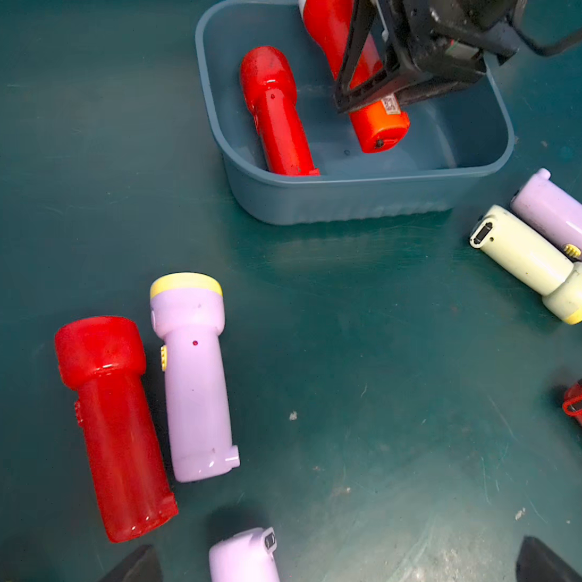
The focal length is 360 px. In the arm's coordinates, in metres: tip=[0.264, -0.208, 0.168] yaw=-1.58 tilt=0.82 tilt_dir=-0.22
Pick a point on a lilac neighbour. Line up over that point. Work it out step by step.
Lilac neighbour: pixel (572, 220)
Where the gripper would land: (287, 492)
Error right in the picture ≈ 0.249 m
Error up in the picture ≈ 0.212 m
Picture right, in the arm's axes = (cos(yaw), sin(yaw)) = (cos(-1.58), sin(-1.58)) = (-0.009, -1.000)
Picture up, in the arm's axes = (-sin(yaw), cos(yaw)) = (1.000, -0.009)
Move = error right × picture right + error up × picture up = 0.249 × (-0.009, -1.000) + 0.212 × (1.000, -0.009) = (0.210, -0.251) m
Target = tip + move = (0.264, -0.208) + (0.210, -0.251) = (0.474, -0.459) m
Length of the move = √(0.210² + (-0.251)²) = 0.327 m
Lined up to begin with (within 0.02 m)? 0.327 ≥ 0.02, so no
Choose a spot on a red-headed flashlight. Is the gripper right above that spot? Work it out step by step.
Red-headed flashlight: pixel (114, 431)
Where the gripper would land: (287, 492)
Error right in the picture ≈ -0.098 m
Error up in the picture ≈ 0.033 m
Picture right, in the arm's axes = (cos(yaw), sin(yaw)) = (cos(-1.58), sin(-1.58)) = (-0.009, -1.000)
Picture up, in the arm's axes = (-sin(yaw), cos(yaw)) = (1.000, -0.009)
Move = error right × picture right + error up × picture up = -0.098 × (-0.009, -1.000) + 0.033 × (1.000, -0.009) = (0.034, 0.098) m
Target = tip + move = (0.264, -0.208) + (0.034, 0.098) = (0.298, -0.110) m
Length of the move = √(0.034² + 0.098²) = 0.104 m
Lined up (within 0.02 m)? 0.104 ≥ 0.02, so no
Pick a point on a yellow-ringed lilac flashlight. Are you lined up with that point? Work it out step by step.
Yellow-ringed lilac flashlight: pixel (195, 381)
Where the gripper would land: (287, 492)
Error right in the picture ≈ -0.060 m
Error up in the picture ≈ 0.060 m
Picture right, in the arm's axes = (cos(yaw), sin(yaw)) = (cos(-1.58), sin(-1.58)) = (-0.009, -1.000)
Picture up, in the arm's axes = (-sin(yaw), cos(yaw)) = (1.000, -0.009)
Move = error right × picture right + error up × picture up = -0.060 × (-0.009, -1.000) + 0.060 × (1.000, -0.009) = (0.061, 0.059) m
Target = tip + move = (0.264, -0.208) + (0.061, 0.059) = (0.325, -0.149) m
Length of the move = √(0.061² + 0.059²) = 0.085 m
Lined up (within 0.02 m)? 0.085 ≥ 0.02, so no
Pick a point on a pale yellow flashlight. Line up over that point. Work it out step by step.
Pale yellow flashlight: pixel (534, 264)
Where the gripper would land: (287, 492)
Error right in the picture ≈ 0.202 m
Error up in the picture ≈ 0.167 m
Picture right, in the arm's axes = (cos(yaw), sin(yaw)) = (cos(-1.58), sin(-1.58)) = (-0.009, -1.000)
Picture up, in the arm's axes = (-sin(yaw), cos(yaw)) = (1.000, -0.009)
Move = error right × picture right + error up × picture up = 0.202 × (-0.009, -1.000) + 0.167 × (1.000, -0.009) = (0.165, -0.204) m
Target = tip + move = (0.264, -0.208) + (0.165, -0.204) = (0.429, -0.412) m
Length of the move = √(0.165² + (-0.204)²) = 0.262 m
Lined up to begin with (within 0.02 m)? 0.262 ≥ 0.02, so no
